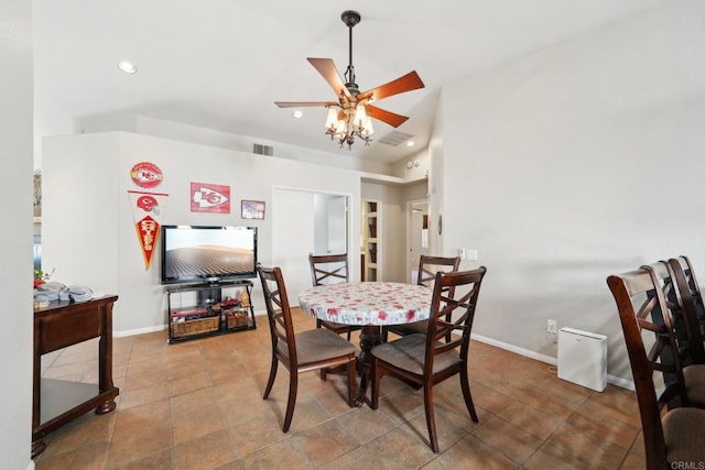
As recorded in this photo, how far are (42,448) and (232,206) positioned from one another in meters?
2.97

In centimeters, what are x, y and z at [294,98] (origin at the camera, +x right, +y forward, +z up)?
(-75, 373, 177)

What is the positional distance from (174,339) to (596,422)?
150 inches

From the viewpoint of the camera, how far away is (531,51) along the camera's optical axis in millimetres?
2721

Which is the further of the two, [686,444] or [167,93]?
[167,93]

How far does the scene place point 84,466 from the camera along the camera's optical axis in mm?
1490

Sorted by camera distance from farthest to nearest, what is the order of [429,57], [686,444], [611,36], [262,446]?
1. [429,57]
2. [611,36]
3. [262,446]
4. [686,444]

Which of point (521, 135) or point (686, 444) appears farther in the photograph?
point (521, 135)

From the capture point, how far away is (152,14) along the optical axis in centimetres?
246

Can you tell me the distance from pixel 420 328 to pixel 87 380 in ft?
9.13

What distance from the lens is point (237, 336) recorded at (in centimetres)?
344

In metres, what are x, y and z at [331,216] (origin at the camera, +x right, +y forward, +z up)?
(-0.42, 5.61, 0.36)

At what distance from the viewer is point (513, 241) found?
2.92 m

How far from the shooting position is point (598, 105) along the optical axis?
2.39 m

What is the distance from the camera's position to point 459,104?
11.0 feet

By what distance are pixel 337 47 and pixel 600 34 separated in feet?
7.44

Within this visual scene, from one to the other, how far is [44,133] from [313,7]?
5.01 metres

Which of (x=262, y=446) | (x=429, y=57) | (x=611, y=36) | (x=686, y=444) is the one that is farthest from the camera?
(x=429, y=57)

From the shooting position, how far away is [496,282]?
3041 millimetres

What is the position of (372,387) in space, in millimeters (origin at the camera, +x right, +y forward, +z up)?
(137, 1933, -1027)

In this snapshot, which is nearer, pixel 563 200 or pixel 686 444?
pixel 686 444

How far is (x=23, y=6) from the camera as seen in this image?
1320 mm

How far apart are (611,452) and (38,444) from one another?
315 centimetres
